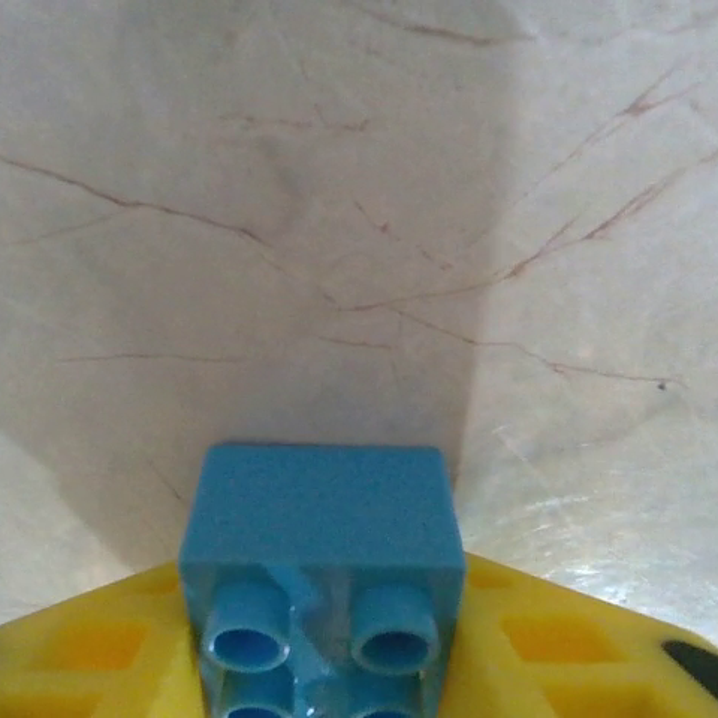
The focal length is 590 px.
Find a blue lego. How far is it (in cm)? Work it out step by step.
Pixel: (323, 557)
Opposite edges: (183, 581), (462, 581)
Size in the image = 462 - 183 = 279 px
Physical size: about 3.1 cm
Distance from the camera = focal length * physical size / size in the image = 590 * 3.1 / 279 = 6.6 cm
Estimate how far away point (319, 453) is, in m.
0.08
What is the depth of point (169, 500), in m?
0.09
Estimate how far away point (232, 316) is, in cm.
6.9
